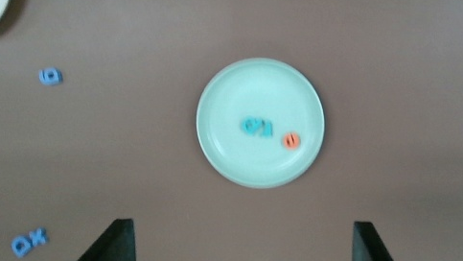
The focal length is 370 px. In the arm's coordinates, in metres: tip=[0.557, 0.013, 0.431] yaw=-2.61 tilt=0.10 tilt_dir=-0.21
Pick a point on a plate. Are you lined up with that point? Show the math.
Plate: at (260, 111)
Going straight down, the gripper lands at: (281, 118)
Gap right in the picture ≈ -0.034 m
Gap up in the picture ≈ 0.011 m
Picture right, in the arm's axes = (cos(yaw), sin(yaw)) = (cos(-2.61), sin(-2.61)) = (-0.862, -0.507)
Picture up, in the arm's axes = (-sin(yaw), cos(yaw)) = (0.507, -0.862)
Move = gap right × picture right + gap up × picture up = -0.034 × (-0.862, -0.507) + 0.011 × (0.507, -0.862) = (0.035, 0.008) m
Target = tip + move = (0.557, 0.013) + (0.035, 0.008) = (0.592, 0.021) m
Length of the move = √(0.035² + 0.008²) = 0.036 m
Lined up (within 0.02 m)? 0.036 ≥ 0.02, so no
